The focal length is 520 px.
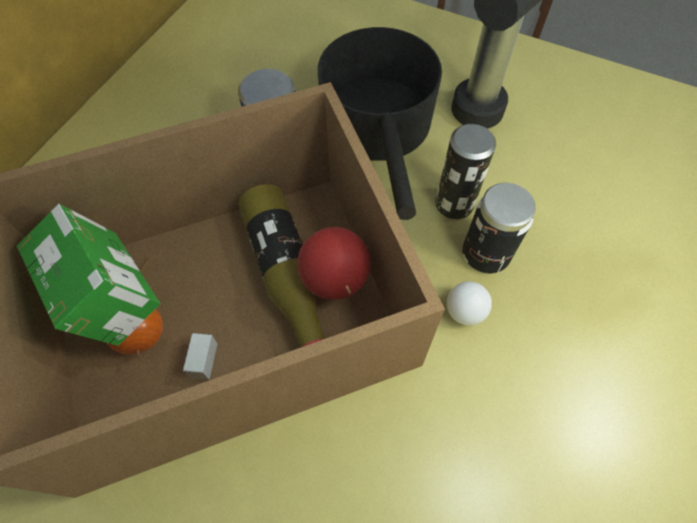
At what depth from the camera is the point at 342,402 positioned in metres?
0.596

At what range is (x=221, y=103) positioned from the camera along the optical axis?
81.5 cm

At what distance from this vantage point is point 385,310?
25.40 inches

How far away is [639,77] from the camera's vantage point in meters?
0.835

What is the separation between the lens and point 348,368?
51.1 cm

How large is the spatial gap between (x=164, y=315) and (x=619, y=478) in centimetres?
54.7

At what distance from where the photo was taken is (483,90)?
2.418 feet

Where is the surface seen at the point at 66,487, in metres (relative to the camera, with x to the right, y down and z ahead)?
(-0.273, 0.219, 0.507)

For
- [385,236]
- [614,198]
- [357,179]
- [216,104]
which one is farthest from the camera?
[216,104]

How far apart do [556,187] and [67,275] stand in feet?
2.029

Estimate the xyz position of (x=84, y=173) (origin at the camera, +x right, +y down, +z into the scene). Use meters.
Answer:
(-0.285, -0.095, 0.565)

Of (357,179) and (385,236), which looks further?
(357,179)

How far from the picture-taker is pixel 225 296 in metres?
0.656

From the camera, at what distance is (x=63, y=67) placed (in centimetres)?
78.9

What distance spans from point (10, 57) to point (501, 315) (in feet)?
2.404

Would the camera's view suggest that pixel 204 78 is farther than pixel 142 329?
Yes

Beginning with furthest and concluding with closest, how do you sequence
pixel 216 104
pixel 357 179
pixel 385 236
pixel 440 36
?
pixel 440 36
pixel 216 104
pixel 357 179
pixel 385 236

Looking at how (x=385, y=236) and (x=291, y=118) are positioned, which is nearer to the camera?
(x=385, y=236)

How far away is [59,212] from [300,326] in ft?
0.916

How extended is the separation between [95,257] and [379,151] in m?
0.398

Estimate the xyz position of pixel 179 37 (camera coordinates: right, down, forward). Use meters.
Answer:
(-0.285, -0.378, 0.887)

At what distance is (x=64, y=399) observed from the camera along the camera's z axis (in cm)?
57.6

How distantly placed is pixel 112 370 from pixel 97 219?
0.182 metres
